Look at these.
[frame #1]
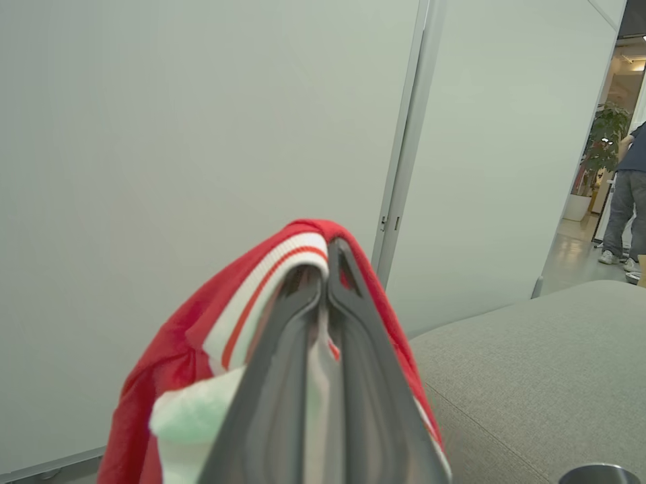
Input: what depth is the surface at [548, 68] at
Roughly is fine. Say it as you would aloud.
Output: Ninety-seven centimetres
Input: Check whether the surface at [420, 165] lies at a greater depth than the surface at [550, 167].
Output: No
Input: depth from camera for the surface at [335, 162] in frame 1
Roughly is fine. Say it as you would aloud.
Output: Sixty-six centimetres
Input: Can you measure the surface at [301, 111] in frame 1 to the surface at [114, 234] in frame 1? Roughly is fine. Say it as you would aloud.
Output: Thirty-six centimetres
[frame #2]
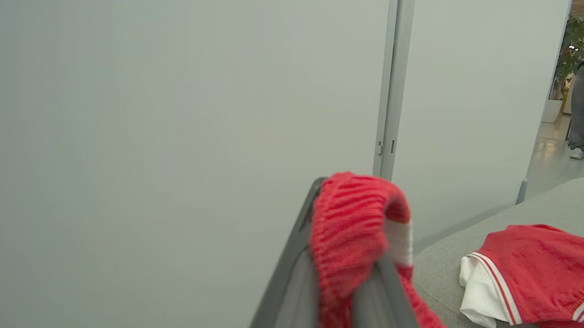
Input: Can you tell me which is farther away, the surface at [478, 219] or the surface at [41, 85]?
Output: The surface at [478, 219]
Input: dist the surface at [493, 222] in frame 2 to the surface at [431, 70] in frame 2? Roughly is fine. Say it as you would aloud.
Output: Forty-two centimetres
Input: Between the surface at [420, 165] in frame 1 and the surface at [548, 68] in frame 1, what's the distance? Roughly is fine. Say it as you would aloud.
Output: Fifty-nine centimetres
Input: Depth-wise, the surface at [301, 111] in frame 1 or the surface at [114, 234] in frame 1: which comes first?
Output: The surface at [114, 234] in frame 1
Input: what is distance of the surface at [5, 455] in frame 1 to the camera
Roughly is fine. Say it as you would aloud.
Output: Forty-seven centimetres
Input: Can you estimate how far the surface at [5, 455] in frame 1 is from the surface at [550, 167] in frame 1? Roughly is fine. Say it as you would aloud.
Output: One hundred sixty centimetres
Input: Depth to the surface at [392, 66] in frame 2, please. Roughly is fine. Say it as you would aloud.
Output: Sixty-nine centimetres
